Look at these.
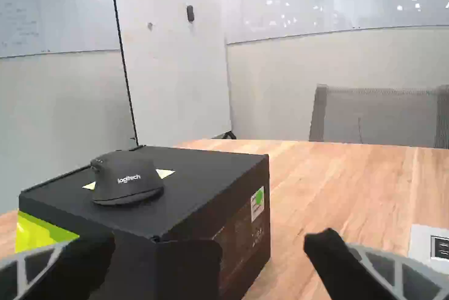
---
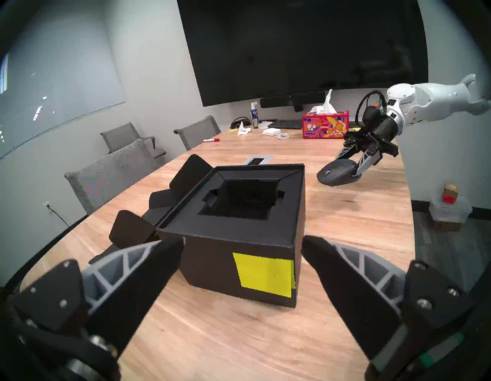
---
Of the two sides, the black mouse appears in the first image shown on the left.
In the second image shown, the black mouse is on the right.
